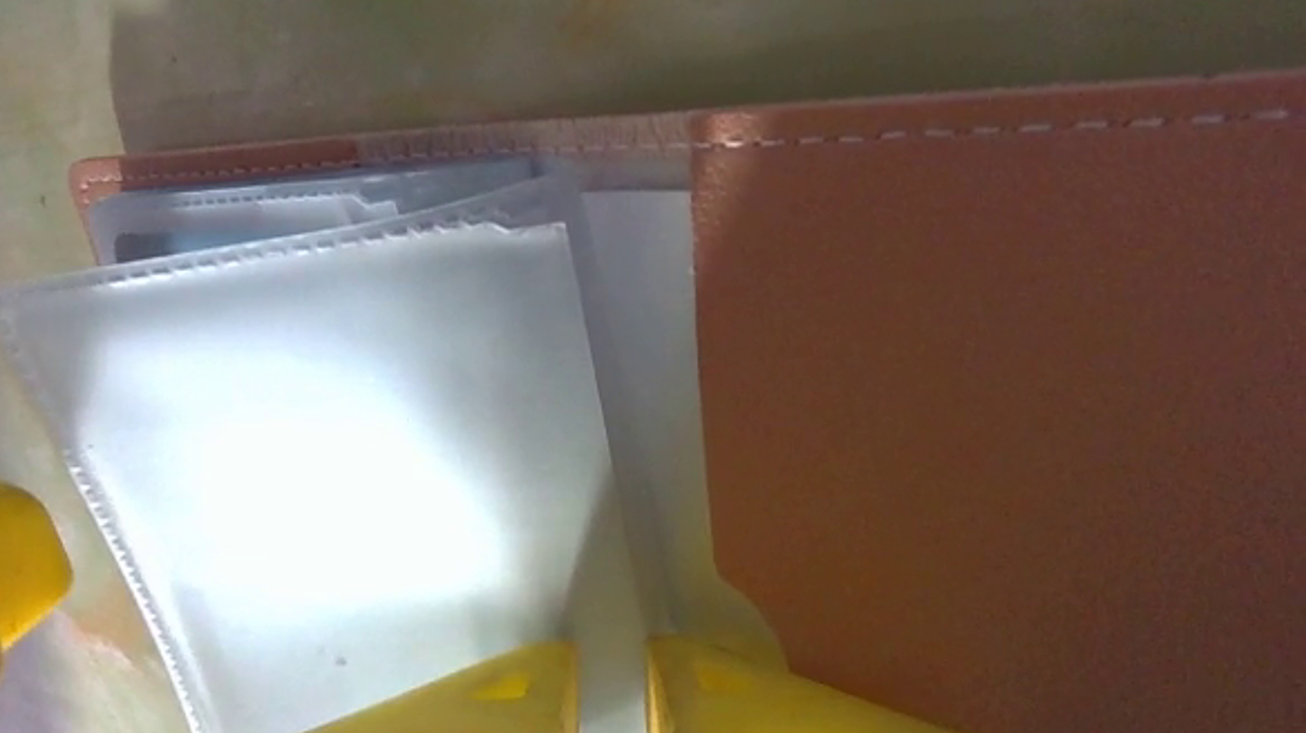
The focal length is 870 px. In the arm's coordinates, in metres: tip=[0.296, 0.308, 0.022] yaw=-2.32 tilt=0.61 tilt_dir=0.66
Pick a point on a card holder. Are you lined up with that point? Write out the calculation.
Card holder: at (994, 474)
Going straight down, the gripper lands at: (633, 658)
Offset right in the image ≈ 0.033 m
Offset up in the image ≈ 0.031 m
Image right, in the arm's axes = (cos(yaw), sin(yaw)) = (cos(-2.32), sin(-2.32)) = (-0.681, -0.732)
Image up, in the arm's axes = (-sin(yaw), cos(yaw)) = (0.732, -0.681)
Move = offset right * image right + offset up * image up = 0.033 * (-0.681, -0.732) + 0.031 * (0.732, -0.681) = (0.000, -0.045) m
Target = tip + move = (0.296, 0.308) + (0.000, -0.045) = (0.296, 0.263) m
Distance to move = sqrt(0.000^2 + (-0.045)^2) = 0.045 m
Lined up (within 0.02 m)? 0.045 >= 0.02, so no
